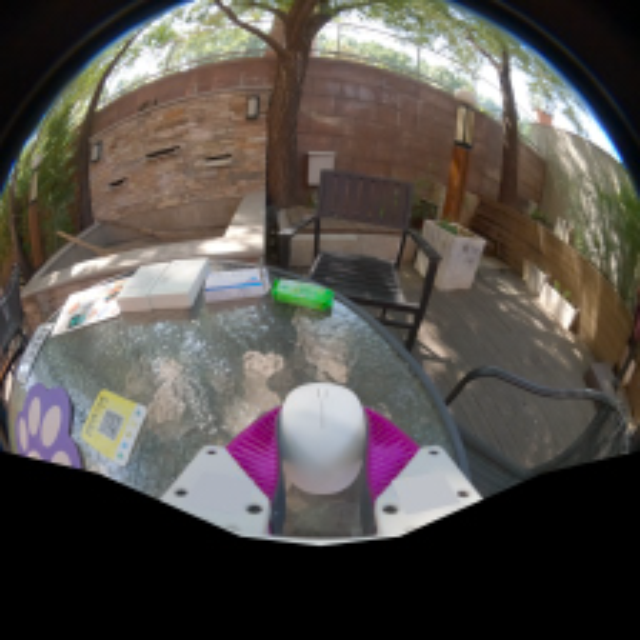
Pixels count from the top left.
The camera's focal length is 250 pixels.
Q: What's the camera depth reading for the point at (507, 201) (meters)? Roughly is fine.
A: 2.7 m
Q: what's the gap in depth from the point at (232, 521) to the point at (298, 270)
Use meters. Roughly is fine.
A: 2.1 m
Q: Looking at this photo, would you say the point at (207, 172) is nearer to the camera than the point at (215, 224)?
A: yes
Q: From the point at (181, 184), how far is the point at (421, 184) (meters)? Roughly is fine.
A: 3.2 m
